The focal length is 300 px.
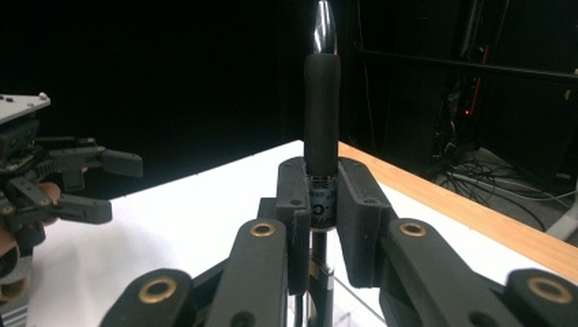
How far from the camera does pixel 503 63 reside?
175.1 cm

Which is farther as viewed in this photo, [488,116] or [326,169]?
[488,116]

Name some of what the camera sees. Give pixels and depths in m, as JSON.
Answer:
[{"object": "black pen", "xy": [322, 108], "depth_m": 0.097}]

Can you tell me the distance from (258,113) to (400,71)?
86.2 cm

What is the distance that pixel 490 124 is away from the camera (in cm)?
194.1

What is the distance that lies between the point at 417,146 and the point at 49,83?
5.433 feet

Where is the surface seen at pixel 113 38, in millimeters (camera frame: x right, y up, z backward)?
(-481, 342, -807)

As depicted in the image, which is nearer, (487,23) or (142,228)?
(142,228)

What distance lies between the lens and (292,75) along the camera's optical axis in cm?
127.1

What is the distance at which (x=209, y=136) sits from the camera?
108.9 cm

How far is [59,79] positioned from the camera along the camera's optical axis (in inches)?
29.83

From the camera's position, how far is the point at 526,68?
92.1 centimetres

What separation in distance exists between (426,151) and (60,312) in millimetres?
1737

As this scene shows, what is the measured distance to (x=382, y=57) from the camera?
1306 mm

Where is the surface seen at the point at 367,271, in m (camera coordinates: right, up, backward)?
(0.021, -0.029, -0.079)

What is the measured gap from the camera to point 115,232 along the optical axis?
1.404 ft

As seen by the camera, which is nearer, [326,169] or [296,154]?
[326,169]

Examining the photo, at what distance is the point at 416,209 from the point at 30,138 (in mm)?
495
